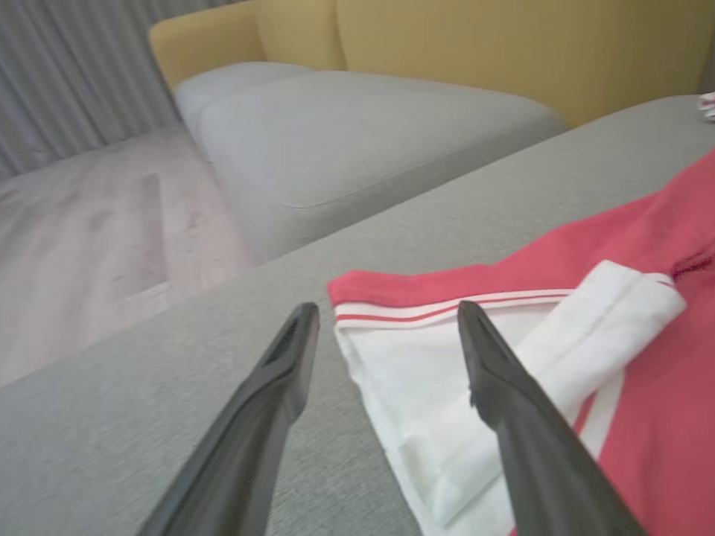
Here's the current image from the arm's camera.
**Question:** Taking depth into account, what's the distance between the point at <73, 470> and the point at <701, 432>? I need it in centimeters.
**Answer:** Just about 29 cm.

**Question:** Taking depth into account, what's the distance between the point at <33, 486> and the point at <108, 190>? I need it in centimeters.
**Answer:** Just about 209 cm.

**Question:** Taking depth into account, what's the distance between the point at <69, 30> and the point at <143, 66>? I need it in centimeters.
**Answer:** Just about 46 cm.

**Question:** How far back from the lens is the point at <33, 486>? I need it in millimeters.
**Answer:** Depth: 193 mm.

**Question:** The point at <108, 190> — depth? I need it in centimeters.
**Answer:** That's 191 cm.

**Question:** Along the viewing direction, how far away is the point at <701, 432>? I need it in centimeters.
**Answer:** 12 cm, roughly.

